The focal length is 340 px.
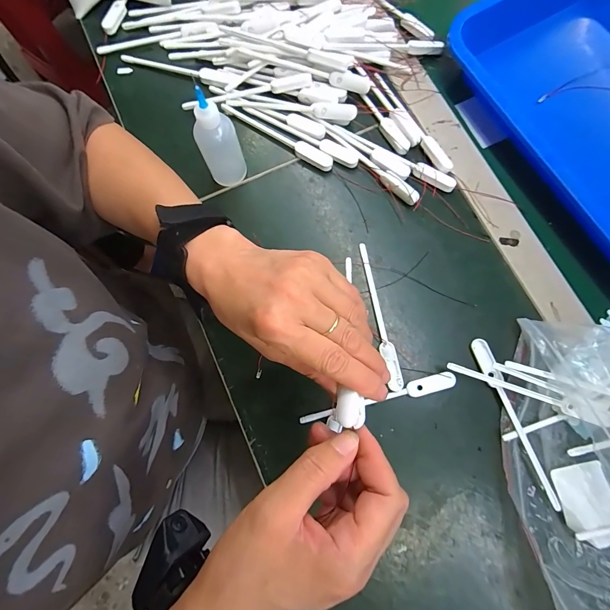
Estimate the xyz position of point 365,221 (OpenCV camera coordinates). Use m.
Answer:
(0.064, -0.087, 0.352)

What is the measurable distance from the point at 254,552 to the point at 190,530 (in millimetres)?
88

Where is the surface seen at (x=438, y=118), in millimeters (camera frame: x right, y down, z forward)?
(147, -206, 373)

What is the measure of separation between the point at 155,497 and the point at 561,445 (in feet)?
1.227

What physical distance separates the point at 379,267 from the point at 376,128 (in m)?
0.162

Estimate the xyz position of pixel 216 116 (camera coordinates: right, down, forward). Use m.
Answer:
(-0.076, -0.162, 0.291)

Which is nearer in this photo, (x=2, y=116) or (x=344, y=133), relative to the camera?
(x=2, y=116)

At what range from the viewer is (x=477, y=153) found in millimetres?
362

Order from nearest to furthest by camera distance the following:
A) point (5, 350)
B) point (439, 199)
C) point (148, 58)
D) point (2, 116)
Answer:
1. point (5, 350)
2. point (2, 116)
3. point (439, 199)
4. point (148, 58)

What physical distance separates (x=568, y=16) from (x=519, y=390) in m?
0.441

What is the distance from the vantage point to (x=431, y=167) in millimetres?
351

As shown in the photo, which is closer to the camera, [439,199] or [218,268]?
[218,268]

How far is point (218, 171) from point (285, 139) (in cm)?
8.1

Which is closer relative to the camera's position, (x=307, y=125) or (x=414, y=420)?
(x=414, y=420)

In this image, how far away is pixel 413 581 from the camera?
27.9 centimetres

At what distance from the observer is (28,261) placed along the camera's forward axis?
230mm

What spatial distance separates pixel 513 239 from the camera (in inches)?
13.37

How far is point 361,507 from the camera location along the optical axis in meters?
0.181

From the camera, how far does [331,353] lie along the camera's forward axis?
0.203 metres

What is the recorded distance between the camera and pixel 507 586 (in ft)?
0.897

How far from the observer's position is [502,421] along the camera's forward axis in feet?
0.977

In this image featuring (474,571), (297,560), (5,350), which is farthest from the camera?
(474,571)

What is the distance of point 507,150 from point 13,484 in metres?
0.500
